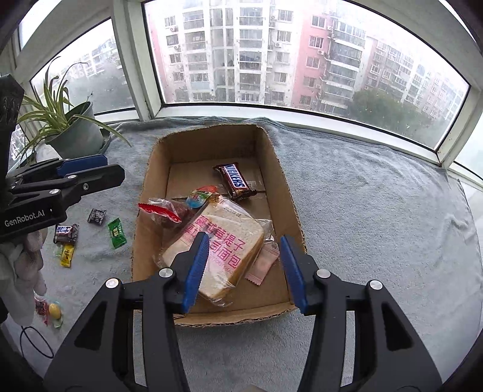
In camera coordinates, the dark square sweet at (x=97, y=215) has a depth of 24.3 centimeters.
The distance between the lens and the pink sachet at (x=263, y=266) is 21.1 centimeters.
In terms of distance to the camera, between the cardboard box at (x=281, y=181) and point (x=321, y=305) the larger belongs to the cardboard box at (x=281, y=181).
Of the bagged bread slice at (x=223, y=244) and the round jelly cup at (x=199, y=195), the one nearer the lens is the bagged bread slice.
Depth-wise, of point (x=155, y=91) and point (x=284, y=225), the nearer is point (x=284, y=225).
